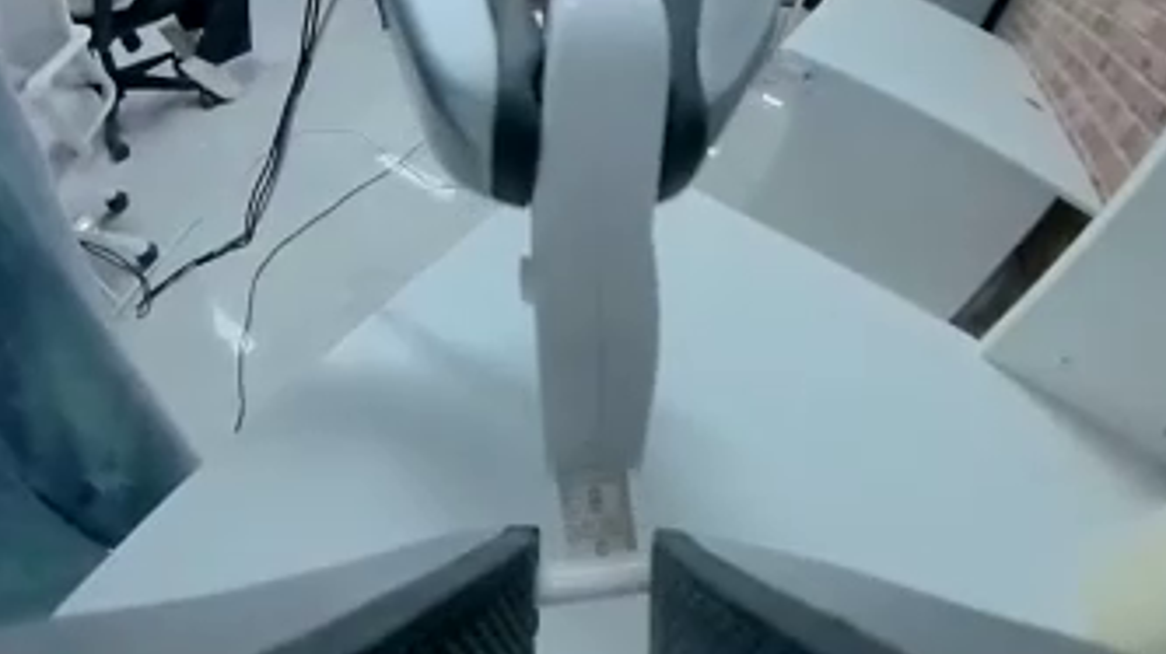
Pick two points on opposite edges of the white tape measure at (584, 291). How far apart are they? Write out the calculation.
True span ≈ 2.0 cm
Edges: (522, 289), (655, 294)
Span in the image = √((655 - 522)² + (294 - 289)²) = 133 px
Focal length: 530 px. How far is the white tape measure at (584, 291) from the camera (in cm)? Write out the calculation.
Depth = focal length × true span / span in the image = 530 × 2.0 / 133 = 8.0 cm
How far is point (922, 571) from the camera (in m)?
0.231
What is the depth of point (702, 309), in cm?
33.1
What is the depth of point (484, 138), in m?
0.072
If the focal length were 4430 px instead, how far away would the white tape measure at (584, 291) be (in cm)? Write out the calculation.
Depth = focal length × true span / span in the image = 4430 × 2.0 / 133 = 66.6 cm
